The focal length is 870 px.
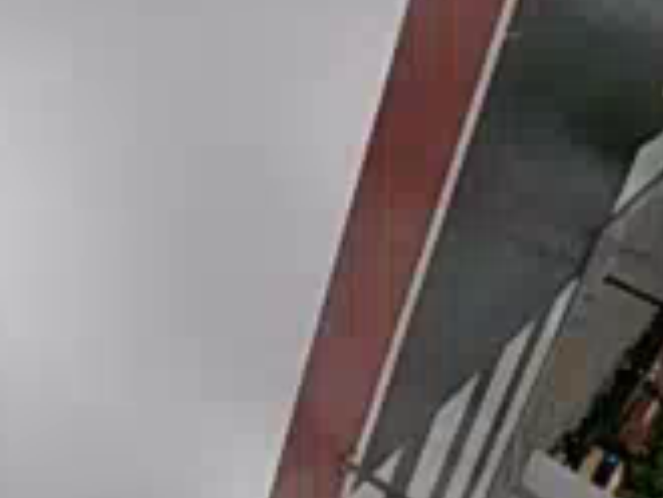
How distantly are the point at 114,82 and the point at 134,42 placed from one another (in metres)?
0.02

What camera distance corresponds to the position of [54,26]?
0.918 ft

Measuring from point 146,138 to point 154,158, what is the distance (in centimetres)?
1.2

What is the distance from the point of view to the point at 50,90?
0.29 metres

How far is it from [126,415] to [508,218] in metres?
3.92

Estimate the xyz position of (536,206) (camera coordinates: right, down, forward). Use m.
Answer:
(1.075, -0.225, 4.681)

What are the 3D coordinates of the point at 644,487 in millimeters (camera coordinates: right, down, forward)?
(3707, 2847, 10596)

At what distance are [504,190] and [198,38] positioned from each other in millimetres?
3710

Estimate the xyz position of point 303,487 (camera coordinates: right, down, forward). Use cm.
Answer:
(-11.6, 93.2, 340.4)

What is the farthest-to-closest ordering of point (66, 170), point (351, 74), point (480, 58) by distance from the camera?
point (480, 58) > point (351, 74) > point (66, 170)

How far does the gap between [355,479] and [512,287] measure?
163.9 centimetres

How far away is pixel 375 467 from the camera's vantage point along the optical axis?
419.4 cm

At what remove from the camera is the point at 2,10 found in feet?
0.85

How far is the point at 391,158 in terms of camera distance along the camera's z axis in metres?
2.69

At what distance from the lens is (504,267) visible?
4614 mm

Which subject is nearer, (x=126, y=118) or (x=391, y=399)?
(x=126, y=118)

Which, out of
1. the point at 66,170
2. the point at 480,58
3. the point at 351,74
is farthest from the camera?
the point at 480,58

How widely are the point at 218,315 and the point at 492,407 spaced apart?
5832 mm

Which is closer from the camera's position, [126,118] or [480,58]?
[126,118]

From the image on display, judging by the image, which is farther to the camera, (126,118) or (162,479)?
(162,479)

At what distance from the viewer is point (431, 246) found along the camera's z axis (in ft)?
11.19

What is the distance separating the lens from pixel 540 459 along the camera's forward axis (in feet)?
26.72

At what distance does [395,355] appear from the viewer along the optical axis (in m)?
3.67
